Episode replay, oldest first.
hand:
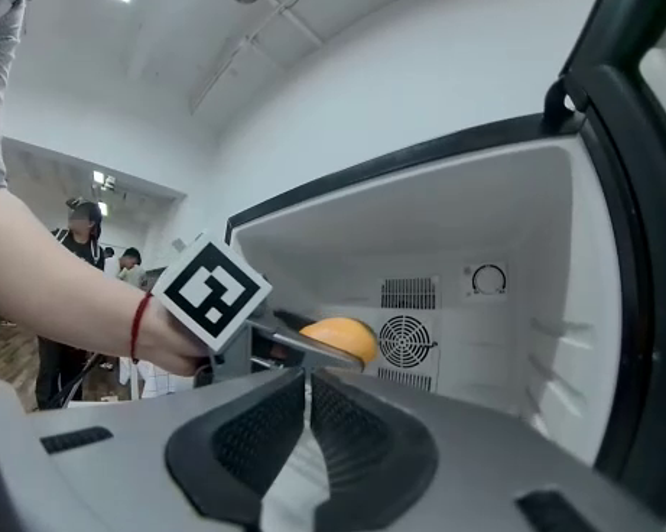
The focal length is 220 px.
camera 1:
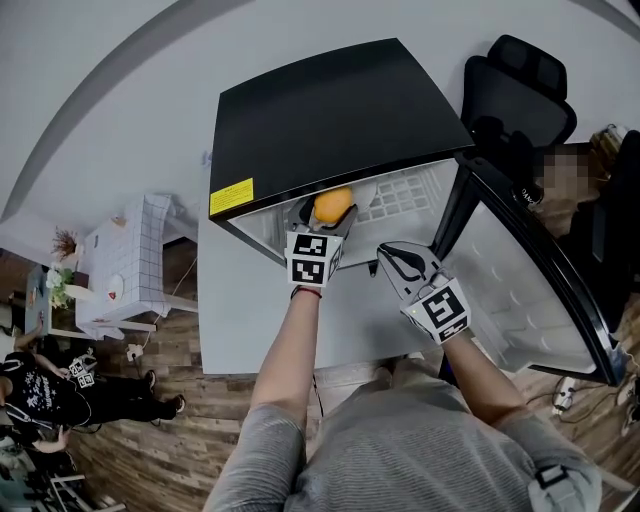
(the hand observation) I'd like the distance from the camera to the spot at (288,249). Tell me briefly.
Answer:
Roughly 34.2 cm from the viewpoint.
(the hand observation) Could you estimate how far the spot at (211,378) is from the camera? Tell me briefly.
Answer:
Maybe 16.1 cm.
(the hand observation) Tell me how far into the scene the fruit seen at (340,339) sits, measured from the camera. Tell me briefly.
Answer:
20.6 cm, roughly.
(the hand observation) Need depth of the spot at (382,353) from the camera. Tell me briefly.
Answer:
That's 34.2 cm.
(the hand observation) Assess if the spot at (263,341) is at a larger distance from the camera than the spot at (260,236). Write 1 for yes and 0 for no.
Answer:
0
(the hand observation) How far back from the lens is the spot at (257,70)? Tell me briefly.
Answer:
About 150.5 cm from the camera.
